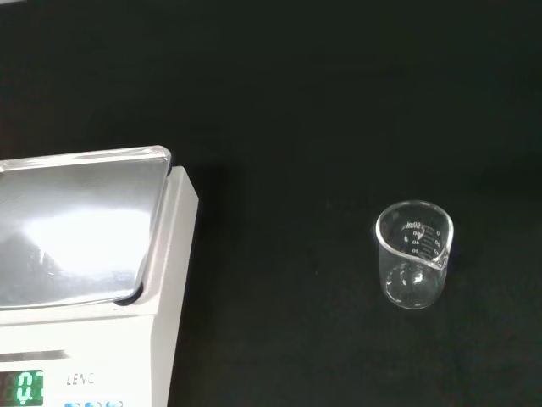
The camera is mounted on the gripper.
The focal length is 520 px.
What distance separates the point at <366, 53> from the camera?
Roughly 63.4 cm.

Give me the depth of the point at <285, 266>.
Around 45.6 cm.

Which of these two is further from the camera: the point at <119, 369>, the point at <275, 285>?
The farther one is the point at <275, 285>.

